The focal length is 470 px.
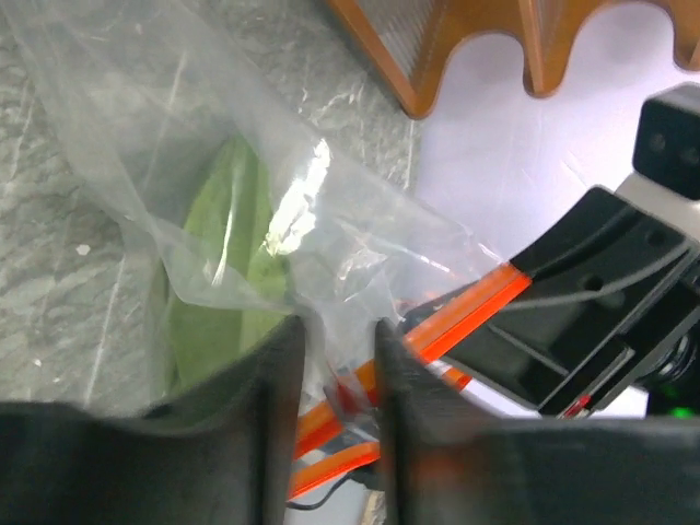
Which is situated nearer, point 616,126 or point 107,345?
point 107,345

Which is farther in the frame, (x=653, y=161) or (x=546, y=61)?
(x=546, y=61)

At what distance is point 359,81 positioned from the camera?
1.583 ft

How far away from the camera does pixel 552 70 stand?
1.602 feet

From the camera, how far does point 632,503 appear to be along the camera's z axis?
0.100ft

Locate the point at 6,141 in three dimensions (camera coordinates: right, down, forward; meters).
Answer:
(-0.166, -0.058, 0.229)

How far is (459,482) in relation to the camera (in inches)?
1.50

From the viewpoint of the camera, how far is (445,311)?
179 millimetres

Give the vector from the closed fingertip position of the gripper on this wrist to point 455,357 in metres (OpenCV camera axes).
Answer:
(0.049, 0.022, 0.051)

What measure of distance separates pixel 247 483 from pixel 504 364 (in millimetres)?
164

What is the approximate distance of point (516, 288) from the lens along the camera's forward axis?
19.2 cm

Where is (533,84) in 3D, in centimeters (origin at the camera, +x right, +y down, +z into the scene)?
(19.0, -18.4, 48.3)

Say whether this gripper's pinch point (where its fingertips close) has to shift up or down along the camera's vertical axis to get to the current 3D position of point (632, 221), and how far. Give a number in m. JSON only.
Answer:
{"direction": "up", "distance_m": 0.037}

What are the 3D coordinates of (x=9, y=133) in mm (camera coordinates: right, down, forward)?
(-165, -62, 229)

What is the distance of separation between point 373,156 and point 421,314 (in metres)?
0.388

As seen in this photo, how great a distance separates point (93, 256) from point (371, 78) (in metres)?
0.339

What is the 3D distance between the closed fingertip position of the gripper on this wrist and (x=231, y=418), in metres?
0.083

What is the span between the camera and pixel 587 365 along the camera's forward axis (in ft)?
0.683

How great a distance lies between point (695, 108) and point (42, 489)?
0.812 ft

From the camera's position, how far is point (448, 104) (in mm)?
674

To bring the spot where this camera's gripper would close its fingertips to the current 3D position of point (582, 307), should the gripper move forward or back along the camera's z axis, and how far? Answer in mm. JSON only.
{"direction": "forward", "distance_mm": 59}

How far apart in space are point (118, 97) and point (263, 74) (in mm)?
124

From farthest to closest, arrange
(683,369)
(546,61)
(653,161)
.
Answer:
(546,61) > (683,369) > (653,161)

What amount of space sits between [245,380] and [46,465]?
57mm

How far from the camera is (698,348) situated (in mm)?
245

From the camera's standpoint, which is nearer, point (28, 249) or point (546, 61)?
point (28, 249)

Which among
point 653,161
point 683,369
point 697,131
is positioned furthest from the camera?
point 683,369
